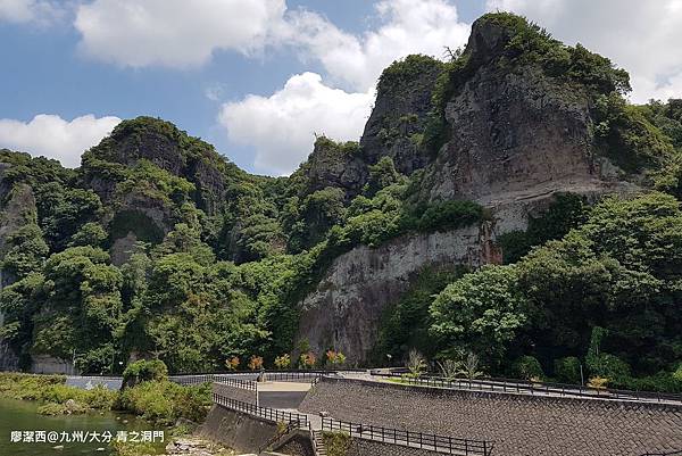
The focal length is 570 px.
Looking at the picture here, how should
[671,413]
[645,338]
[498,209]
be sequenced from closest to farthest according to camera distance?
[671,413], [645,338], [498,209]

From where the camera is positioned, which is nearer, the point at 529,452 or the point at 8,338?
the point at 529,452

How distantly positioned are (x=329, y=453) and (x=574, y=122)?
38.0 m

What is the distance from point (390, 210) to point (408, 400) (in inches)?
1574

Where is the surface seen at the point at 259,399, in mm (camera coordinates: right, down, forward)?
(-5071, 10709, 35625)

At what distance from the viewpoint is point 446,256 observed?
51938 millimetres

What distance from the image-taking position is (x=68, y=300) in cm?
7000

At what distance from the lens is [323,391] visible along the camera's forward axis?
111 ft

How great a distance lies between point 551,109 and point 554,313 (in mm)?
21329

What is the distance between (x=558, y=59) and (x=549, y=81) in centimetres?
219

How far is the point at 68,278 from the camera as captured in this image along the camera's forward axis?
7025 cm

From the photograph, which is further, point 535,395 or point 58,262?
point 58,262

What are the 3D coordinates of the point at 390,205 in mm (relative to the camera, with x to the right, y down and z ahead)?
(5834, -2683, 67375)

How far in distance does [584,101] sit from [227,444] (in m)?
41.2

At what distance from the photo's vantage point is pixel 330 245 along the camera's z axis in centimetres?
6316

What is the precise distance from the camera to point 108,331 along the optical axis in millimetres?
67438

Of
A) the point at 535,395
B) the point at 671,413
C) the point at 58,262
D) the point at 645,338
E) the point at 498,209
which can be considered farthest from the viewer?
the point at 58,262

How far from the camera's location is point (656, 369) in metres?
33.0

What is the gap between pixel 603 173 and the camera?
48688mm

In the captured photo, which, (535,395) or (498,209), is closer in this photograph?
(535,395)

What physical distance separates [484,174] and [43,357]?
178 ft

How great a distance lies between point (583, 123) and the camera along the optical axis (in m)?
50.2

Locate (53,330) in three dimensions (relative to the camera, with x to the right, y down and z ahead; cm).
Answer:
(-3380, 1205, 6725)
